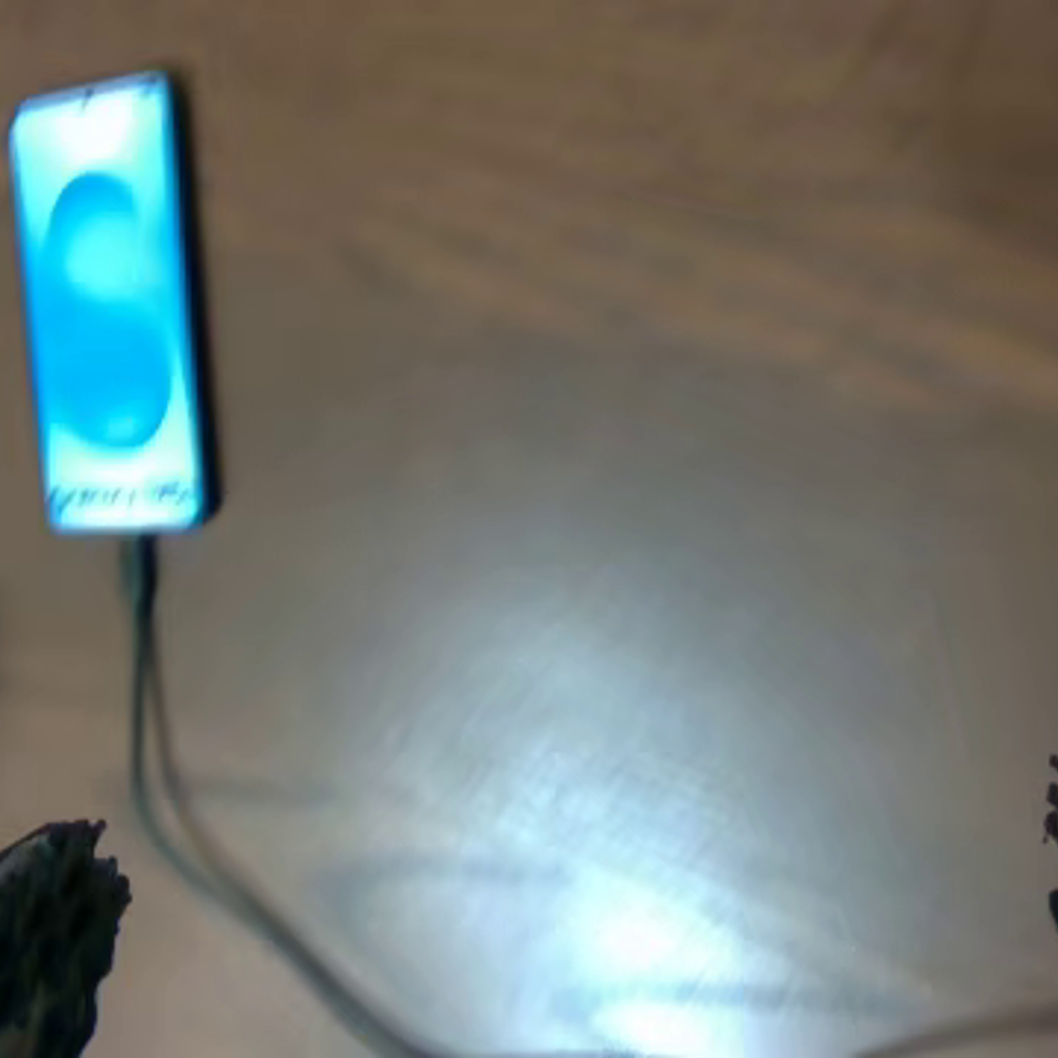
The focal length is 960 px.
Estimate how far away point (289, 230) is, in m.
0.325
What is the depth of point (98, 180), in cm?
33.8
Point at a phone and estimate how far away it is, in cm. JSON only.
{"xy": [121, 412], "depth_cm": 34.6}
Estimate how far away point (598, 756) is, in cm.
31.2
